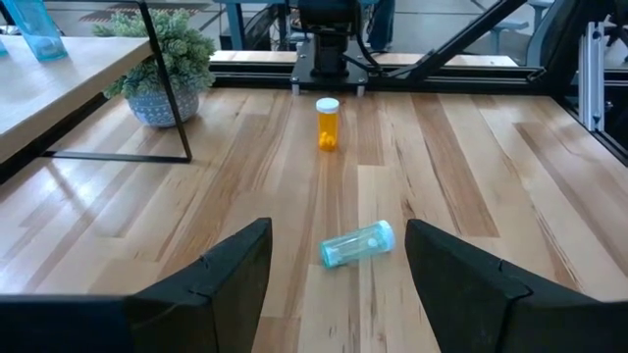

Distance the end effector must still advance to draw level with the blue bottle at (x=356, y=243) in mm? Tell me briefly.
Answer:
About 143 millimetres along the axis.
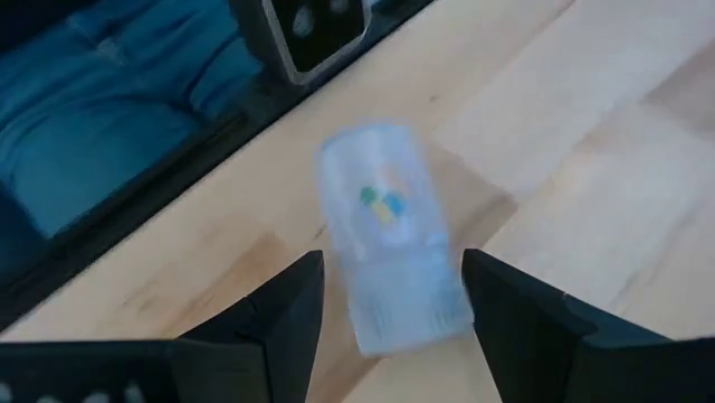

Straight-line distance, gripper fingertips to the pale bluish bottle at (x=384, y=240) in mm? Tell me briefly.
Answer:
roughly 12 millimetres
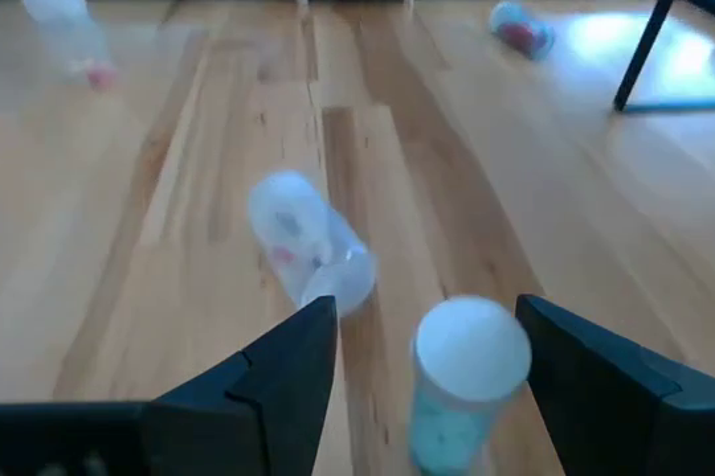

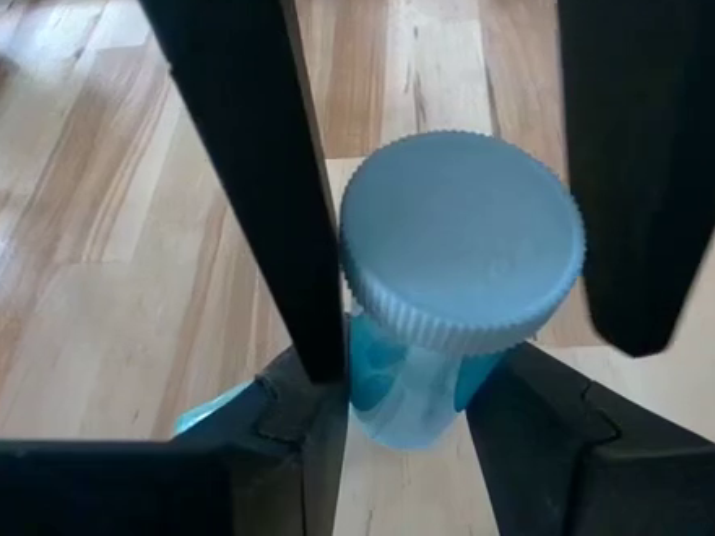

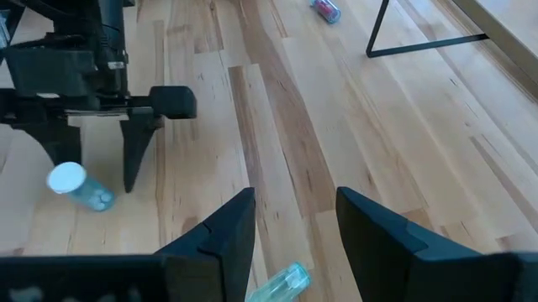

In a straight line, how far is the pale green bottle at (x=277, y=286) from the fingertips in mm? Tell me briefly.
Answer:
It measures 150 millimetres.
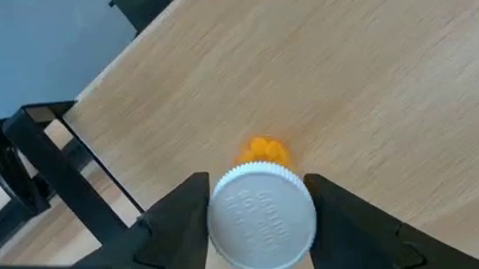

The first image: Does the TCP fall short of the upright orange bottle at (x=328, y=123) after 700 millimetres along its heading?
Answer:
no
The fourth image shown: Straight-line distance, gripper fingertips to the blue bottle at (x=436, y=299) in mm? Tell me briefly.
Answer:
Approximately 52 millimetres.
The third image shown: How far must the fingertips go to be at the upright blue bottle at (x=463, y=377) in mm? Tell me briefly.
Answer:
21 millimetres.
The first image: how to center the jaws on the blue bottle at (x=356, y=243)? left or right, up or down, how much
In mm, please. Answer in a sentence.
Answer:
Move the gripper 24 millimetres to the right and 91 millimetres down.
